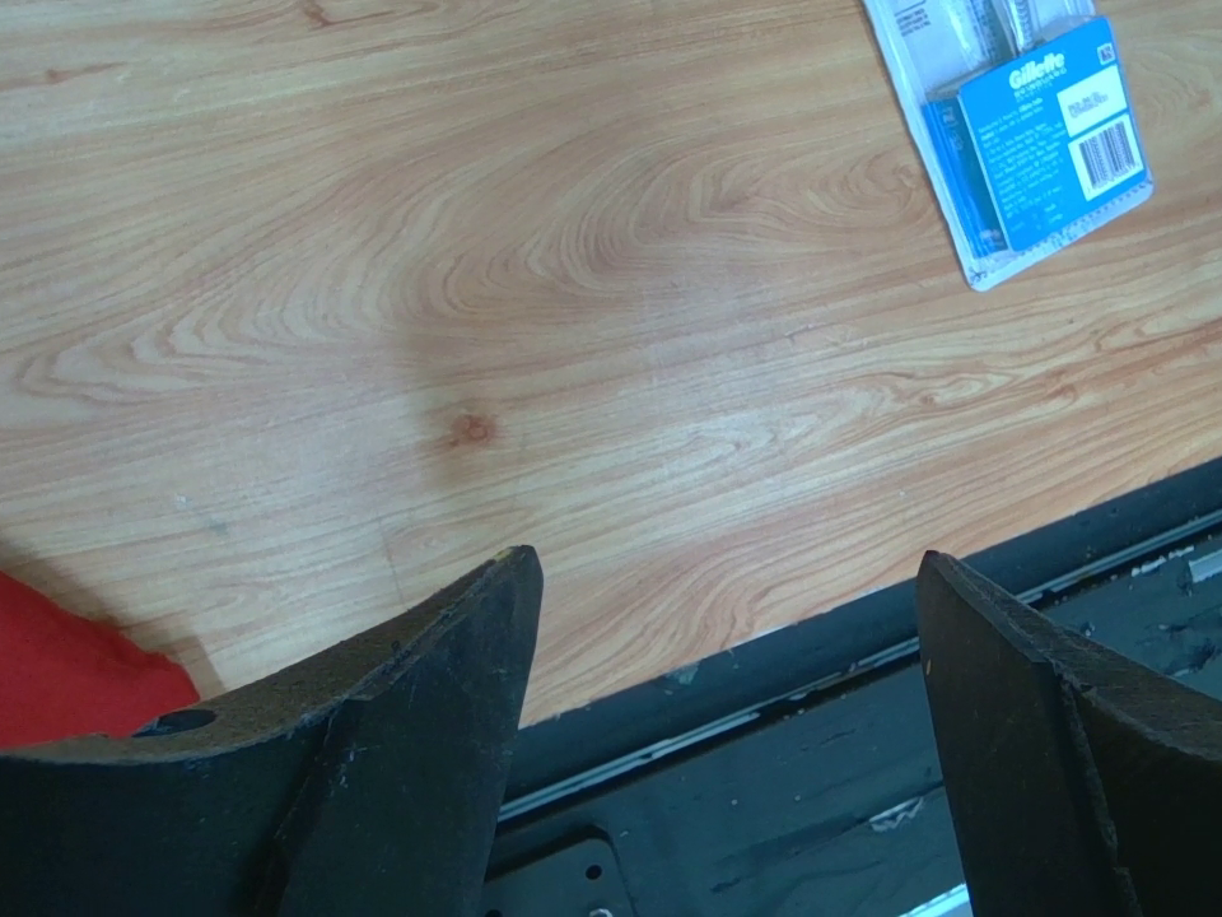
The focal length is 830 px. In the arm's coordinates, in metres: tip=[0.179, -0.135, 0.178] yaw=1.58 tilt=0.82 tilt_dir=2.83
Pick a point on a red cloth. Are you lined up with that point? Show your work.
Red cloth: at (28, 676)
Spot straight below the gripper: (587, 468)
Error right in the picture ≈ -0.169 m
Error up in the picture ≈ -0.055 m
Picture right, in the arm's axes = (cos(yaw), sin(yaw)) = (cos(1.58), sin(1.58)) = (-0.009, 1.000)
Picture up, in the arm's axes = (-sin(yaw), cos(yaw)) = (-1.000, -0.009)
Move = error right × picture right + error up × picture up = -0.169 × (-0.009, 1.000) + (-0.055) × (-1.000, -0.009) = (0.057, -0.169) m
Target = tip + move = (0.179, -0.135) + (0.057, -0.169) = (0.236, -0.304) m
Length of the move = √(0.057² + (-0.169)²) = 0.178 m
Lined up (within 0.02 m)? 0.178 ≥ 0.02, so no
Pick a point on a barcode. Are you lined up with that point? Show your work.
Barcode: at (1104, 154)
Spot straight below the gripper: (587, 468)
Error right in the picture ≈ 0.211 m
Error up in the picture ≈ 0.128 m
Picture right, in the arm's axes = (cos(yaw), sin(yaw)) = (cos(1.58), sin(1.58)) = (-0.009, 1.000)
Picture up, in the arm's axes = (-sin(yaw), cos(yaw)) = (-1.000, -0.009)
Move = error right × picture right + error up × picture up = 0.211 × (-0.009, 1.000) + 0.128 × (-1.000, -0.009) = (-0.130, 0.210) m
Target = tip + move = (0.179, -0.135) + (-0.130, 0.210) = (0.049, 0.075) m
Length of the move = √((-0.130)² + 0.210²) = 0.247 m
Lined up (within 0.02 m)? 0.247 ≥ 0.02, so no
